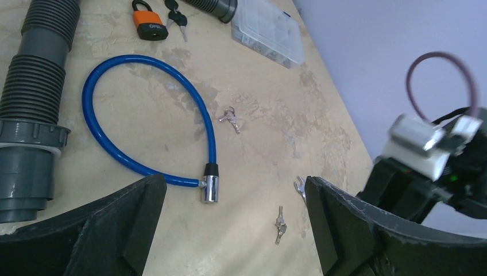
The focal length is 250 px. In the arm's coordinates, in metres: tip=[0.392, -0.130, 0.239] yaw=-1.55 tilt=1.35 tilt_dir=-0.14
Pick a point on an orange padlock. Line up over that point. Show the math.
Orange padlock: pixel (151, 29)
Where the gripper would land: (131, 221)
Offset right in the picture ≈ -0.037 m (measured in the arm's xy plane; from this camera angle, the point appears right of the landing spot)
Offset up in the picture ≈ 0.285 m
Picture right, in the arm's axes = (cos(yaw), sin(yaw)) = (cos(-1.55), sin(-1.55)) = (0.021, -1.000)
Picture up, in the arm's axes = (-sin(yaw), cos(yaw)) = (1.000, 0.021)
Move = offset right × picture right + offset up × picture up = -0.037 × (0.021, -1.000) + 0.285 × (1.000, 0.021) = (0.284, 0.043) m
Goal = tip + move = (0.392, -0.130) + (0.284, 0.043) = (0.676, -0.087) m
Distance to move = √(0.284² + 0.043²) = 0.287 m
Lined up before moving (within 0.02 m)? 0.287 ≥ 0.02, so no
